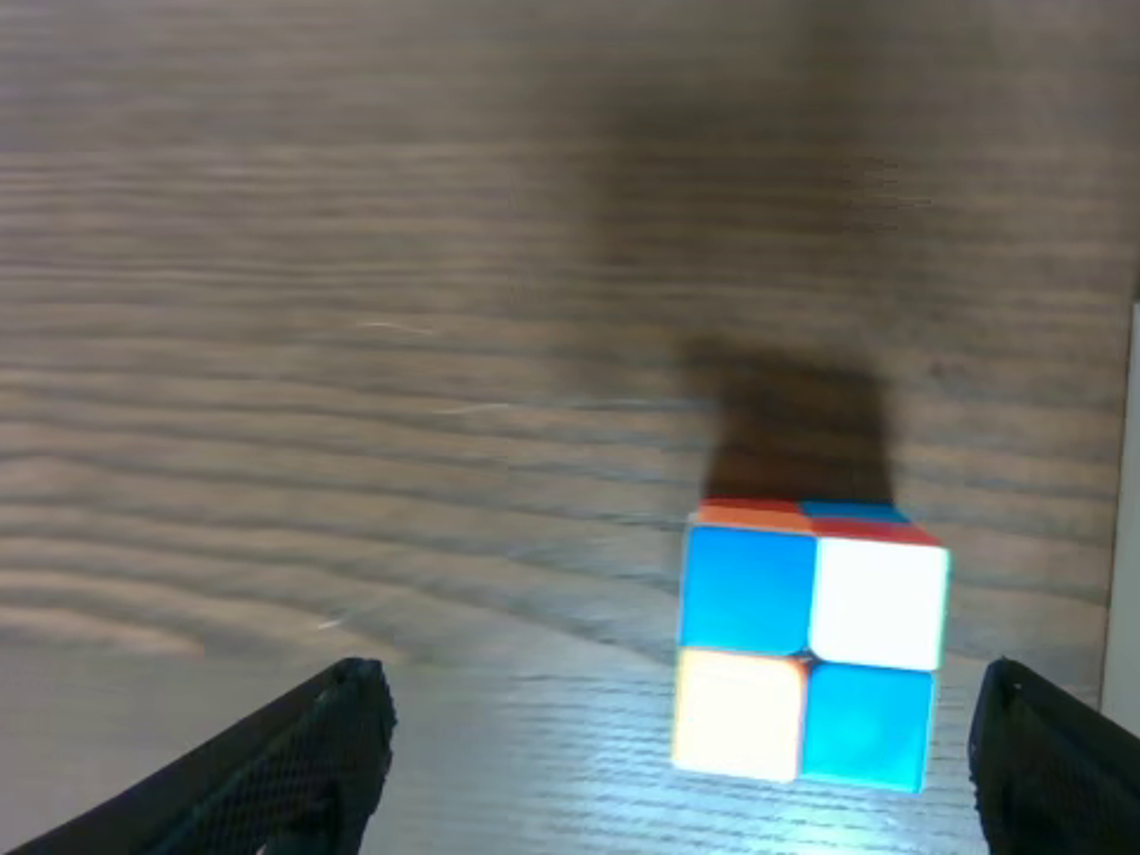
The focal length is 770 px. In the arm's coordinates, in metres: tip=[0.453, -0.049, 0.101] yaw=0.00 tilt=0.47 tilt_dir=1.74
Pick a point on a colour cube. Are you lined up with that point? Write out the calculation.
Colour cube: pixel (815, 580)
Where the gripper would land: (685, 602)
Error right in the picture ≈ 0.026 m
Error up in the picture ≈ 0.005 m
Picture right, in the arm's axes = (cos(yaw), sin(yaw)) = (cos(0.00), sin(0.00)) = (1.000, 0.000)
Picture up, in the arm's axes = (-sin(yaw), cos(yaw)) = (0.000, 1.000)
Move = error right × picture right + error up × picture up = 0.026 × (1.000, 0.000) + 0.005 × (0.000, 1.000) = (0.026, 0.005) m
Target = tip + move = (0.453, -0.049) + (0.026, 0.005) = (0.479, -0.044) m
Length of the move = √(0.026² + 0.005²) = 0.026 m
Lined up (within 0.02 m)? 0.026 ≥ 0.02, so no
